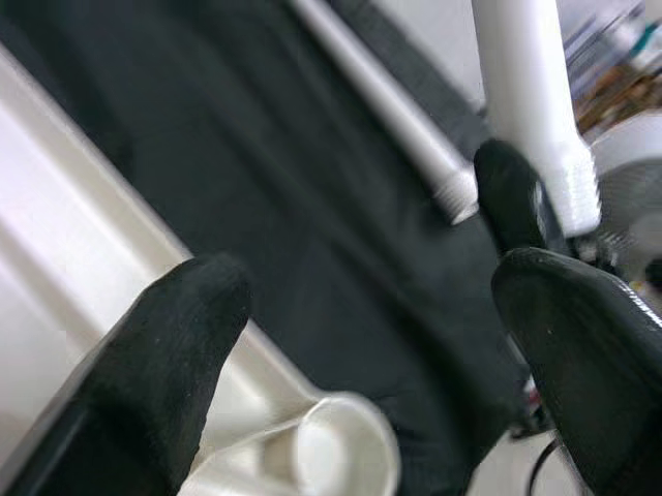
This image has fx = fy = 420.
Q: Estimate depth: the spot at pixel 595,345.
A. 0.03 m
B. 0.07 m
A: B
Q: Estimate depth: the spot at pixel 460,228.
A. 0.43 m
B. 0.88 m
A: A
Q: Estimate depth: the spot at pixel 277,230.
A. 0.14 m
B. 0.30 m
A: B
